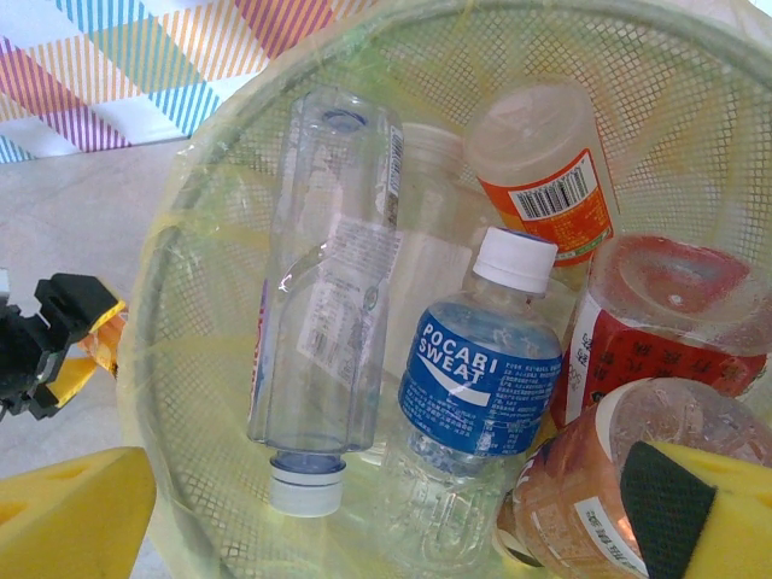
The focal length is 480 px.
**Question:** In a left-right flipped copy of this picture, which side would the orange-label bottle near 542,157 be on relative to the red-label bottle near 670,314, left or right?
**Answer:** right

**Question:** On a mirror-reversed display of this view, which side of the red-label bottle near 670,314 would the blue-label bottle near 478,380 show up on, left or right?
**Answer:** right

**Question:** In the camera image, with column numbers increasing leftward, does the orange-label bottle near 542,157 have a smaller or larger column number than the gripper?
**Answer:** smaller

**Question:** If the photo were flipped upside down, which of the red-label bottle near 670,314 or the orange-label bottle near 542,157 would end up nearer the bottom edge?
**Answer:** the orange-label bottle

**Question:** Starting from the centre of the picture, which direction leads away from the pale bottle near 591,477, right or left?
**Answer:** left

